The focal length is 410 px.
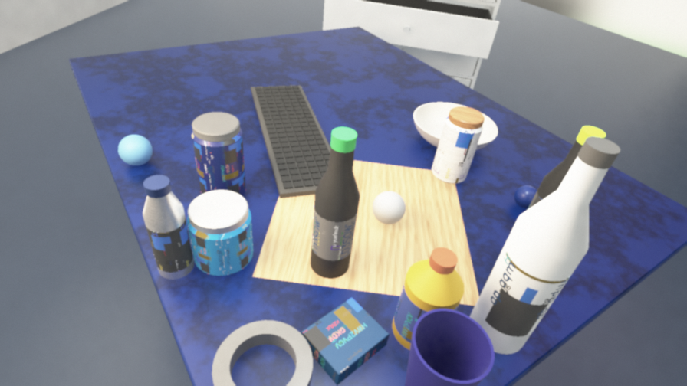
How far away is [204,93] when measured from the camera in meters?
1.024

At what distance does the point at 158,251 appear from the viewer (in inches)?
21.63

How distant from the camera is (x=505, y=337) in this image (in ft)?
1.708

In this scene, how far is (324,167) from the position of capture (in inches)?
31.53

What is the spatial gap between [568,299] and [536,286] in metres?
0.218

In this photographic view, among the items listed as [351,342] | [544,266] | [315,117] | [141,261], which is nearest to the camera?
[544,266]

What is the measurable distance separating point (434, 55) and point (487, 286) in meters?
1.664

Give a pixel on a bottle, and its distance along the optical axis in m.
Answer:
[542,252], 0.431 m

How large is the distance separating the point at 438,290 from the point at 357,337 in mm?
121

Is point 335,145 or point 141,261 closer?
point 335,145

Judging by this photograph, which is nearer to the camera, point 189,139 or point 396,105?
point 189,139

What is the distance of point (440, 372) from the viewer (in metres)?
0.504

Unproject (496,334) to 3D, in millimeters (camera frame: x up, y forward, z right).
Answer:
(-180, 525, 195)

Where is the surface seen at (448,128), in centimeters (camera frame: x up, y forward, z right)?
(12.0, 76.4, 19.5)

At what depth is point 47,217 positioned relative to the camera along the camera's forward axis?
150.2 cm

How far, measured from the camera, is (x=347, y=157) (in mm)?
496

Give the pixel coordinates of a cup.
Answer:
(448,351)

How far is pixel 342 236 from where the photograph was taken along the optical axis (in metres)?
0.559

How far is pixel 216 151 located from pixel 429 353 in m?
0.422

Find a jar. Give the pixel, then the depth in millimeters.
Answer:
[220,232], 542 millimeters
